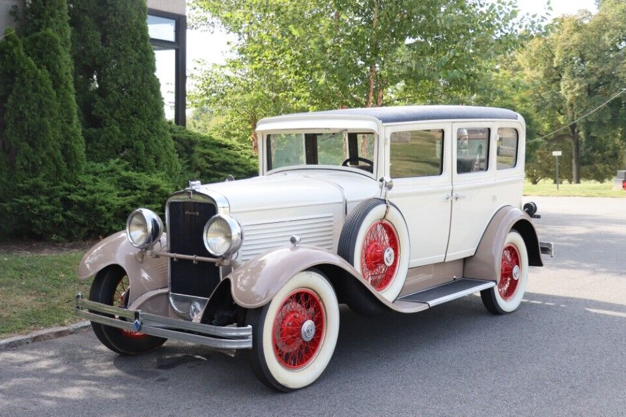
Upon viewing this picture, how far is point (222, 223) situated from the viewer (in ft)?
15.2

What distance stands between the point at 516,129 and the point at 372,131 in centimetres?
223

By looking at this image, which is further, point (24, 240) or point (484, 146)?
point (24, 240)

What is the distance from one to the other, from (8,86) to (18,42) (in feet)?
1.89

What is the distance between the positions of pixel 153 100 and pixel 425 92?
482 cm

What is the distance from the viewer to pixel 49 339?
5.79 m

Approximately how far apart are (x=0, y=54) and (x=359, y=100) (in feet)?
18.7

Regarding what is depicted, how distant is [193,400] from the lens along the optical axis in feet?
14.4

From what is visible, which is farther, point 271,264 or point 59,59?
point 59,59

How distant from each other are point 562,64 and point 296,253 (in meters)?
43.8

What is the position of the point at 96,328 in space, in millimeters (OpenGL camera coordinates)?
(-1600, -884, -5151)

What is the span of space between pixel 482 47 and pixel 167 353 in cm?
821

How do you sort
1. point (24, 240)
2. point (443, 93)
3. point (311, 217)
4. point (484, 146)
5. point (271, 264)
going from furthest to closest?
1. point (443, 93)
2. point (24, 240)
3. point (484, 146)
4. point (311, 217)
5. point (271, 264)

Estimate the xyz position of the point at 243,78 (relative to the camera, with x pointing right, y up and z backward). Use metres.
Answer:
(-2.02, 3.77, -20.19)

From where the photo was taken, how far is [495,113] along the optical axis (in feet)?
22.3

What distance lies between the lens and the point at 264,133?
21.4 ft

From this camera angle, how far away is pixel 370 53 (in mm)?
11554

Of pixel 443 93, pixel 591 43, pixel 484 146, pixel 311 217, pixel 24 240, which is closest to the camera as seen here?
pixel 311 217

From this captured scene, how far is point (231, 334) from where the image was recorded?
418 cm

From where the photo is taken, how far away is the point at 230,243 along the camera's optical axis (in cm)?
460

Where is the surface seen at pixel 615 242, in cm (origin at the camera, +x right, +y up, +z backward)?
(516, -58, -1192)

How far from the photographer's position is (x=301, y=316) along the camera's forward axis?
467cm

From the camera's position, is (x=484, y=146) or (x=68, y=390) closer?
(x=68, y=390)
